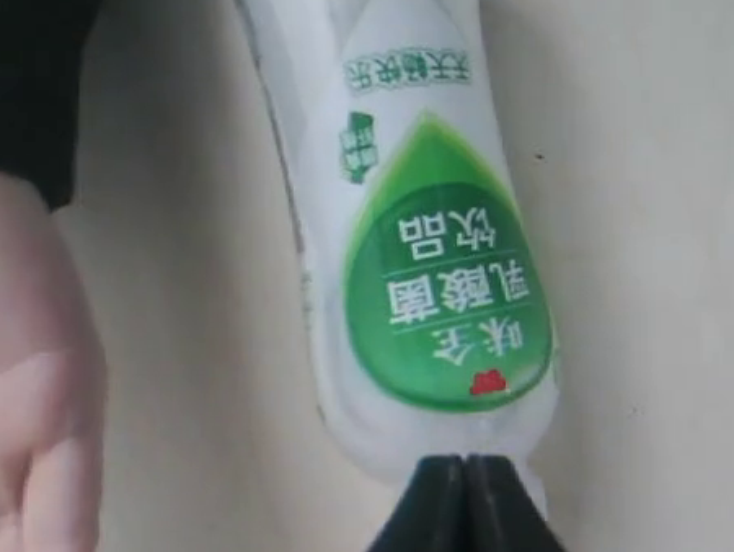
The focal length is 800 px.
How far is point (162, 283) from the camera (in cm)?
26.4
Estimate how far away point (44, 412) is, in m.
0.182
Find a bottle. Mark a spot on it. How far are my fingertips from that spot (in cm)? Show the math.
Where the fingertips would meet: at (474, 515), depth ≈ 12.0 cm
Bottle: at (428, 314), depth ≈ 17.8 cm
Ahead = object depth - fingertip depth = 17.8 - 12.0 = 5.8 cm
Right of the fingertips ≈ -1.0 cm
Down from the fingertips ≈ -2.9 cm
Straight-line distance = sqrt(ahead^2 + right^2 + down^2) = sqrt(5.8^2 + (-1.0)^2 + (-2.9)^2) = 6.6 cm
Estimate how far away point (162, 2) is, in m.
0.261
